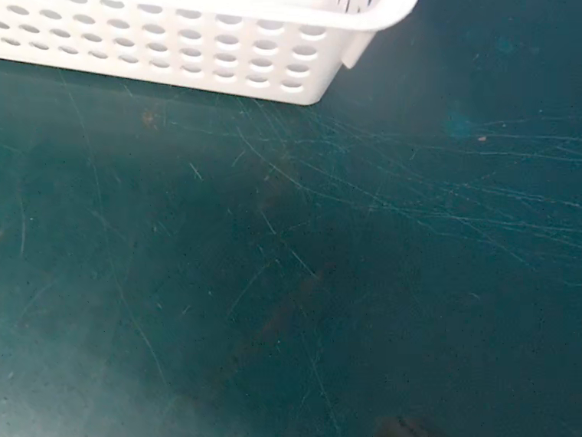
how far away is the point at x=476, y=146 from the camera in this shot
278 mm.
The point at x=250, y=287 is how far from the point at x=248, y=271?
7 mm.
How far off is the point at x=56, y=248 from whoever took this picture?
226 mm.
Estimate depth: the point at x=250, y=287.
241 mm.
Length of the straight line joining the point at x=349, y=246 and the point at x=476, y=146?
76 mm.
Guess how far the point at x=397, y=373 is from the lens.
246 mm.
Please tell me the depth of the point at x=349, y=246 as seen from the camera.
255 mm.
